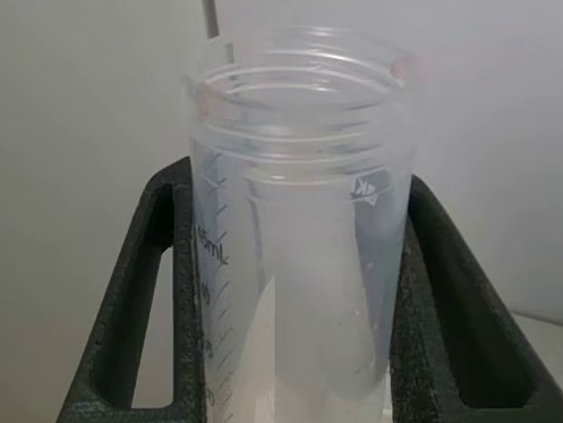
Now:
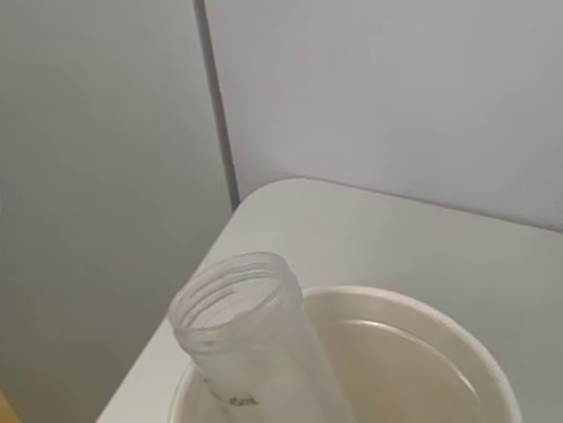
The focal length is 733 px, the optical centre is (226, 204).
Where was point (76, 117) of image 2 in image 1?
[99, 192]
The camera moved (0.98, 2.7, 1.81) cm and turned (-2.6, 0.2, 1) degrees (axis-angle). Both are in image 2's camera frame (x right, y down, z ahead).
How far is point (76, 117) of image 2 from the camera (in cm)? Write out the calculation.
Match in image 1: (99, 192)
Lens distortion: small
Without the rotation = (99, 192) rotated by (2.6, -0.2, -1) degrees = (96, 161)
Disparity in y = 161 - 117 = 44 px
Pixels from centre = 161 - 204 = -43 px
Depth = (focal length · move down - pixels from centre · move ahead) / disparity = (733 · 2.7 - (-43) · 1.81) / 44 = (1979.1 - (-77.83)) / 44 = 2056.93 / 44 = 46.7 cm
